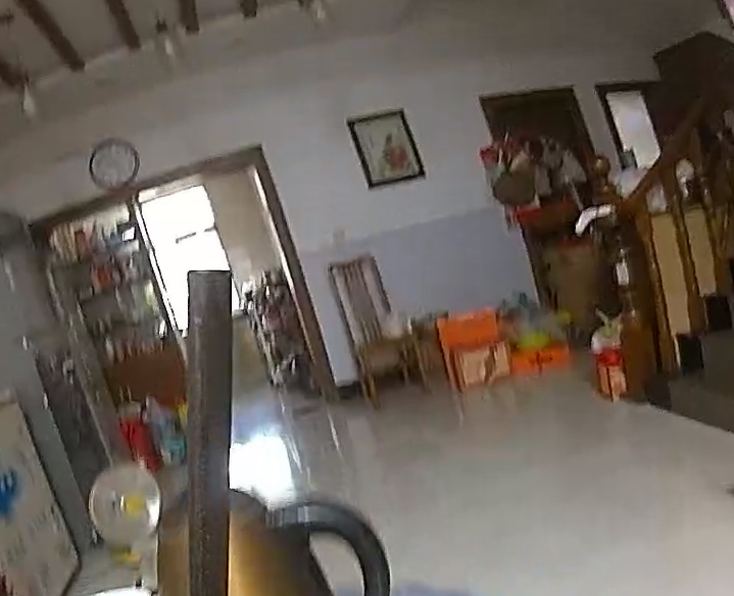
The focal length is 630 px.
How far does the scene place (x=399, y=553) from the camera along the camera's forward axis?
2038 mm

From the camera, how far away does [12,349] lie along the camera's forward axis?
8.438ft

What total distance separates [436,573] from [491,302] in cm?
330.1

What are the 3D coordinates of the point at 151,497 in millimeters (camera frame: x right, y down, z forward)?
(-919, 852, 2482)

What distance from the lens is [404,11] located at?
4.60m

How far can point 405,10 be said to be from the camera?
474.7cm

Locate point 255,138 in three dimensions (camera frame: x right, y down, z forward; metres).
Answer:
(-0.776, -1.230, 4.630)

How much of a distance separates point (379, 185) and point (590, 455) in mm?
2871

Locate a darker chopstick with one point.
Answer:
(210,436)

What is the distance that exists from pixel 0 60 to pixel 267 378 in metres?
3.17

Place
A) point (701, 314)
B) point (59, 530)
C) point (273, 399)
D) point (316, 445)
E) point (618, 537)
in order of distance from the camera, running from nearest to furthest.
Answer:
point (618, 537)
point (59, 530)
point (701, 314)
point (316, 445)
point (273, 399)

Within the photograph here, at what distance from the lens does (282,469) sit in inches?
130.17

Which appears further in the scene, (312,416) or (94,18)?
(312,416)

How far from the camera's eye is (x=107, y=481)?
2.40m

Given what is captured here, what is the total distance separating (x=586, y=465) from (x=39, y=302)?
9.225ft

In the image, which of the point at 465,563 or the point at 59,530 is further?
the point at 59,530

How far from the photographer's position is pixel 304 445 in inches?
147.18

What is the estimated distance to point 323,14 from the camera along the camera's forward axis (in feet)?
10.24
